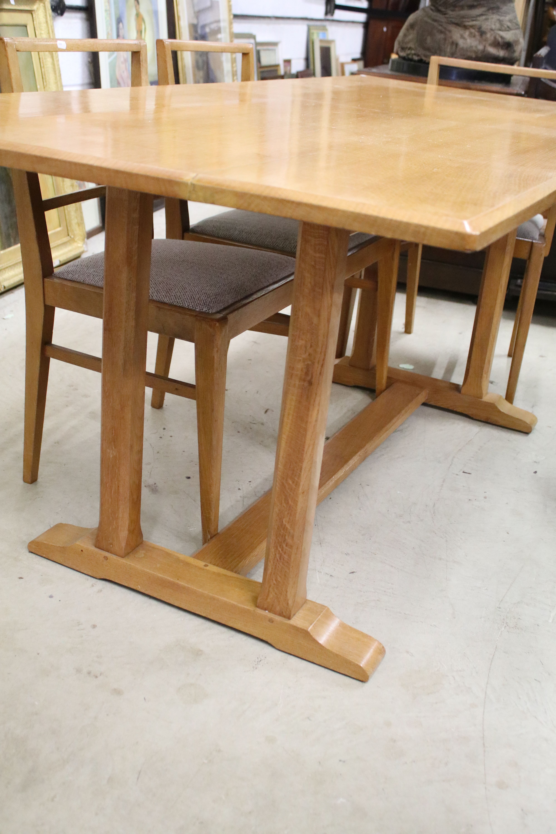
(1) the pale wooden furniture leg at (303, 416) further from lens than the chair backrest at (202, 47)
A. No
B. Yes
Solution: A
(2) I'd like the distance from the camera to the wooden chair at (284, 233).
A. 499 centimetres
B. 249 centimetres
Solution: B
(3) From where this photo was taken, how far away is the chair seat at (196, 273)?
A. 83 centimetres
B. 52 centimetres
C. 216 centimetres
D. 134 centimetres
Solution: C
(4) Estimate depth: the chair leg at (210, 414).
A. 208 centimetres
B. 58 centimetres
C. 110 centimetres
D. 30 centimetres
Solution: A
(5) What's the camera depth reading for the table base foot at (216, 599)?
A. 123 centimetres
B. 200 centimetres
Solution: B
